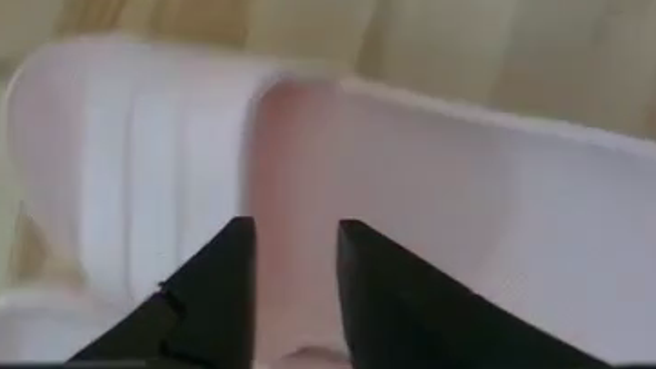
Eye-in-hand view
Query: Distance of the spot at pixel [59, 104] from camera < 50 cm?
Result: yes
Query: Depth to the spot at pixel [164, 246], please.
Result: 17.5 cm
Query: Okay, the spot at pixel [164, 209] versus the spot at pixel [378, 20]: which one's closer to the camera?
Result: the spot at pixel [164, 209]
